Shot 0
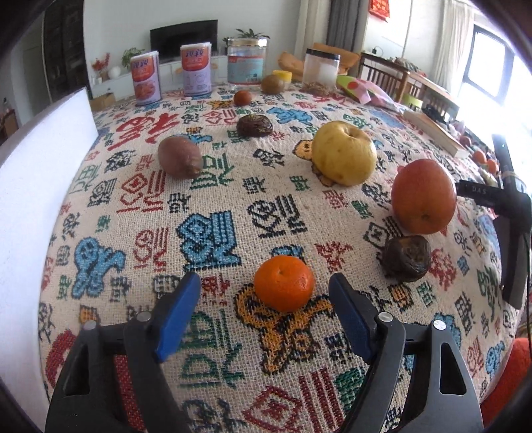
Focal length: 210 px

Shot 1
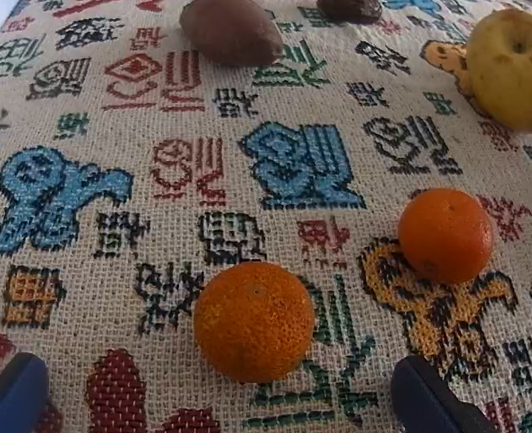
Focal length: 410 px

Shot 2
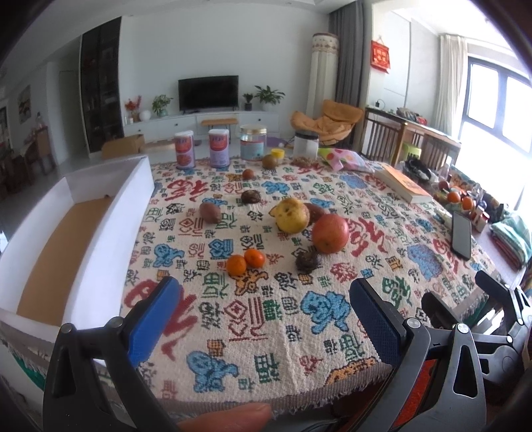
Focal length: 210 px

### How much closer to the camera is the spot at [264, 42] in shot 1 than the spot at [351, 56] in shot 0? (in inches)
53.1 in

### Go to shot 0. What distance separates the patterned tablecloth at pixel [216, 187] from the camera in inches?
7.1 in

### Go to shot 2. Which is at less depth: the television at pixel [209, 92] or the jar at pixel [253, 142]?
The jar

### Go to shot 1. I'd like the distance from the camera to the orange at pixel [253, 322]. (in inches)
3.8 in

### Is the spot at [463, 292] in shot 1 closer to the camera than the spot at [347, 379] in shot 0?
Nope

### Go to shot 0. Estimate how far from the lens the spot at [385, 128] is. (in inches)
12.9 in

